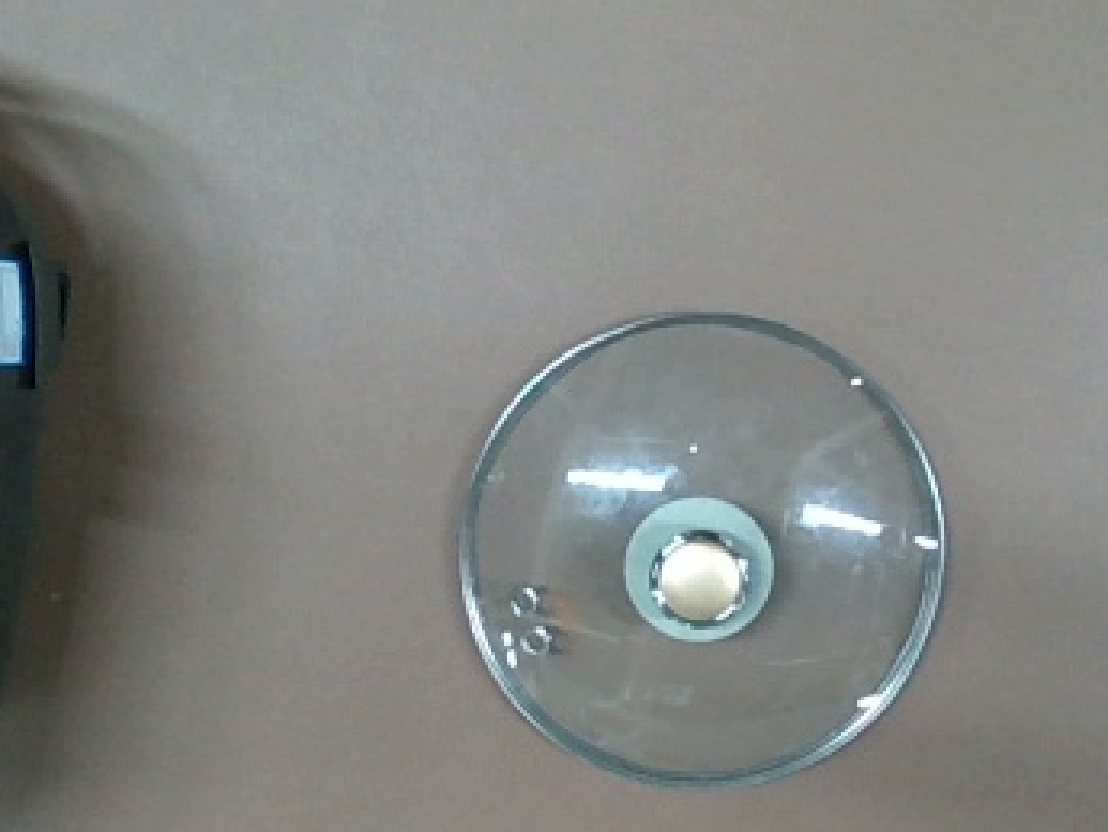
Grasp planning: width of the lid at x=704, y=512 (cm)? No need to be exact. 24cm
